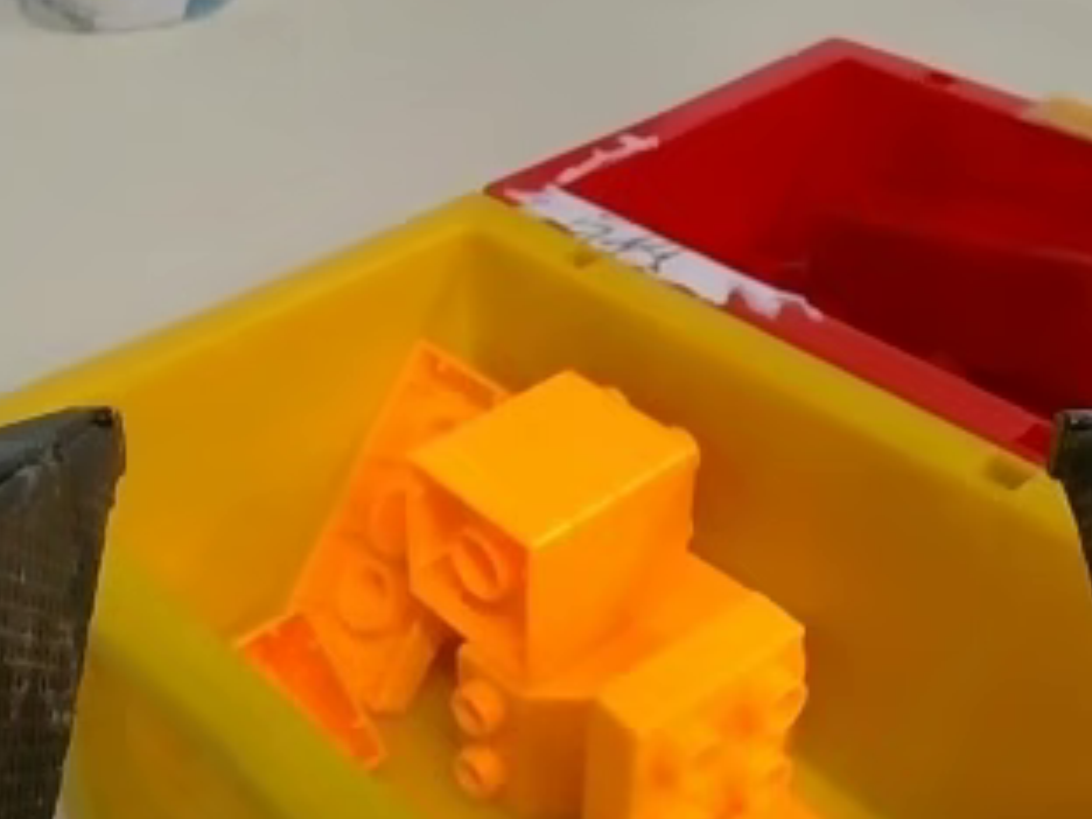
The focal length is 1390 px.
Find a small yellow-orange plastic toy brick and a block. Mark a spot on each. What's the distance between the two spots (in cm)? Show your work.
Small yellow-orange plastic toy brick: at (288, 635), depth: about 24.6 cm
Block: at (551, 509), depth: about 21.5 cm
Difference in the image plane: about 5.1 cm
Depth difference = 24.6 - 21.5 = 3.1 cm
Distance = sqrt(difference in the image plane^2 + depth difference^2) = sqrt(5.1^2 + 3.1^2) = 6.0 cm
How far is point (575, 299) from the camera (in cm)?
25.4
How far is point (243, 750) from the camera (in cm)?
16.1
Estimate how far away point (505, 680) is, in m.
0.22
